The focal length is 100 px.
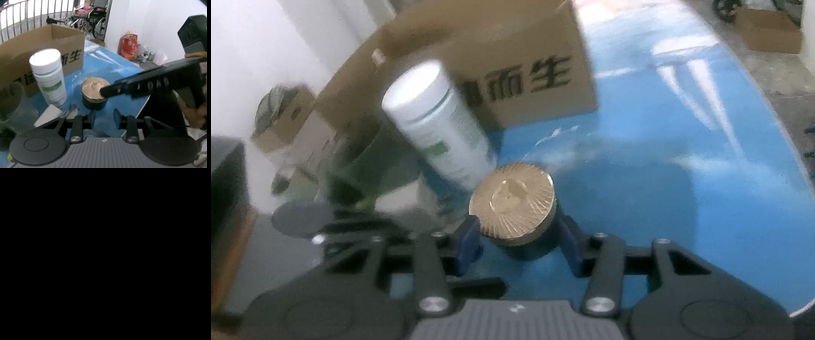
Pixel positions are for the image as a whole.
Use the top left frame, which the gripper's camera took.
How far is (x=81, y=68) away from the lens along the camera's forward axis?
0.942 ft

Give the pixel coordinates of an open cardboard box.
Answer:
[42,42]

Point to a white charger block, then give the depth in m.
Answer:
(48, 115), 0.129 m

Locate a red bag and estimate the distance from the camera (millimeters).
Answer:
(129,45), 1181 millimeters

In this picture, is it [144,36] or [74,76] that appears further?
[144,36]

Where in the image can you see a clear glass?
(10, 103)

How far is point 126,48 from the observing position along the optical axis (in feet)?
3.96

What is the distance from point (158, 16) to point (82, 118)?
1757mm

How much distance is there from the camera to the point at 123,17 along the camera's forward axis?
1.02m

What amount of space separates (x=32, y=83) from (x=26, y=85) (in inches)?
0.57

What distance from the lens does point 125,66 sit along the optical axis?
33.6 centimetres

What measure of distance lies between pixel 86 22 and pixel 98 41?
1.300ft

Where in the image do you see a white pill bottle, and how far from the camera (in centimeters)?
(48, 76), 12.7 centimeters

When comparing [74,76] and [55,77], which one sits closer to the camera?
[55,77]

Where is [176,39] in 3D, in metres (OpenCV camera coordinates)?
(1.159, -0.797, 1.077)

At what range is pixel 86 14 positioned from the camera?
1.17m

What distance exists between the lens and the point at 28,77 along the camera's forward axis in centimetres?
15.5

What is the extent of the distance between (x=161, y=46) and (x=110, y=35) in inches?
34.79

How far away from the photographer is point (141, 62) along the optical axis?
1.39m

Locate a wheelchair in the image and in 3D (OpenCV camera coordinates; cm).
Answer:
(93, 19), at (-16.9, -114.9, 128.3)

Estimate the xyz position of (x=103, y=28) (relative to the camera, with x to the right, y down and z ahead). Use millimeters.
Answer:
(0, -1139, 1559)

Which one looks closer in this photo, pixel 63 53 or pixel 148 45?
pixel 63 53

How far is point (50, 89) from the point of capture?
14.4 cm
